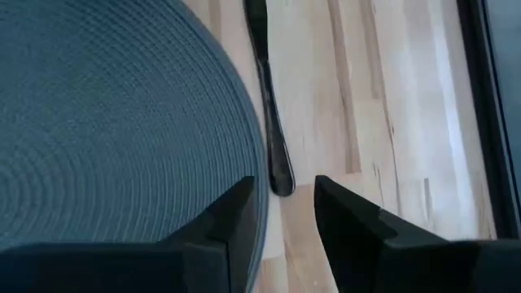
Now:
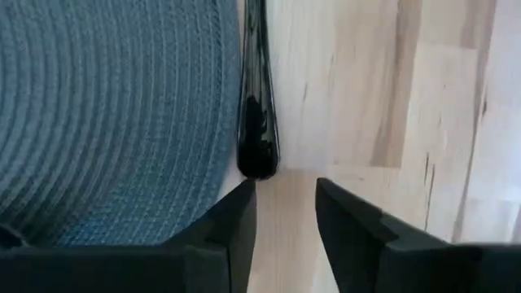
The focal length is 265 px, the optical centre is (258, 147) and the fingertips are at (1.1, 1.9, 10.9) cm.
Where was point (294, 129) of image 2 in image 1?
[301, 163]
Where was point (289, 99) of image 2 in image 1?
[295, 147]
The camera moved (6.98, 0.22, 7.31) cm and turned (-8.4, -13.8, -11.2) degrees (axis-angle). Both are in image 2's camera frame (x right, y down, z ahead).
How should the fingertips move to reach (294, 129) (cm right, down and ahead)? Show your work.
In image 1: (301, 163)
Lens distortion: small
With the camera's turn undone = (301, 163) rotated by (8.4, 13.8, 11.2) degrees = (370, 139)
Parallax in x = 370 - 294 = 76 px
Pixels from centre = 370 - 258 = 112 px
Depth = (focal length * move right - pixels from centre * move ahead) / parallax = (265 * 6.98 - 112 * 7.31) / 76 = (1849.7 - 818.72) / 76 = 1030.98 / 76 = 13.6 cm
Right of the camera = (x - centre x) * depth / focal length = (294 - 258) * 13.6 / 265 = 1.8 cm
Down from the camera = (y - centre y) * depth / focal length = (129 - 147) * 13.6 / 265 = -0.9 cm
Offset = (right, down, depth) - fingertips = (1.8, -0.9, 13.6) - (1.1, 1.9, 10.9) = (0.7, -2.8, 2.7) cm
Would the fingertips close on that exact spot? no
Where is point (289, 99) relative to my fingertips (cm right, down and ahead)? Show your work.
In image 1: (295, 147)
Lens distortion: small
With the camera's turn undone = (295, 147) rotated by (8.4, 13.8, 11.2) degrees = (367, 121)
Parallax in x = 367 - 289 = 78 px
Pixels from centre = 367 - 258 = 109 px
Depth = (focal length * move right - pixels from centre * move ahead) / parallax = (265 * 6.98 - 109 * 7.31) / 78 = (1849.7 - 796.79) / 78 = 1052.91 / 78 = 13.5 cm
Right of the camera = (x - centre x) * depth / focal length = (289 - 258) * 13.5 / 265 = 1.6 cm
Down from the camera = (y - centre y) * depth / focal length = (99 - 147) * 13.5 / 265 = -2.4 cm
Offset = (right, down, depth) - fingertips = (1.6, -2.4, 13.5) - (1.1, 1.9, 10.9) = (0.5, -4.3, 2.6) cm
Would the fingertips close on that exact spot? no
